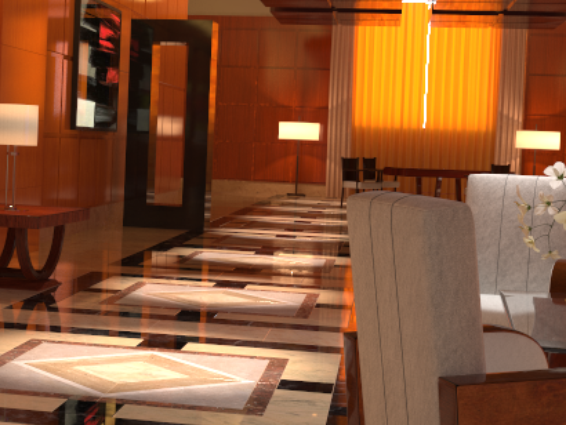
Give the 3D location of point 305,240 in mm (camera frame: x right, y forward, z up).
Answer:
(244, 13830, -313)

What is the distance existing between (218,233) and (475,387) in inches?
453

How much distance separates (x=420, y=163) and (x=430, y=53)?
2267 mm

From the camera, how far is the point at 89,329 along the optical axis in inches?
266

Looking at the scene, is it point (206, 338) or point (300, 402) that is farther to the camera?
point (206, 338)

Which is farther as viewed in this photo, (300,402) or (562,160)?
(562,160)

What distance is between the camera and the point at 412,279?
114 inches

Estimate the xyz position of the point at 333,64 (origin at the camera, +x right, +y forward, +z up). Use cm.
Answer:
(103, 2565, 308)

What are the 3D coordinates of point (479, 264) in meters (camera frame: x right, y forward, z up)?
(0.96, 6.26, -0.25)

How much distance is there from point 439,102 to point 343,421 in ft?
69.3

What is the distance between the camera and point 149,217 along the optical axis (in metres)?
14.6

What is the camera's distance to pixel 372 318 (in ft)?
10.5

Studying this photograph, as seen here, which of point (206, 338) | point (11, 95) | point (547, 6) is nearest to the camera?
point (206, 338)

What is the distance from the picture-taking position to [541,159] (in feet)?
83.8

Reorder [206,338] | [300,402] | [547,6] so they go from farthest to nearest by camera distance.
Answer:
[547,6], [206,338], [300,402]

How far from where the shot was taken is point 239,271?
33.6ft

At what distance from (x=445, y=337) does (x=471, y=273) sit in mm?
154

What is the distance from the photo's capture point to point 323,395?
537 centimetres

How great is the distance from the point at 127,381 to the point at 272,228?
10.2 meters

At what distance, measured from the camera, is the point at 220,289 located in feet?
29.3

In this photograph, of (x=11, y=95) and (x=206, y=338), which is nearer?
(x=206, y=338)

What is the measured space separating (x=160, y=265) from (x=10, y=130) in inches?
99.6

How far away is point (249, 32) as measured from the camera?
2591cm
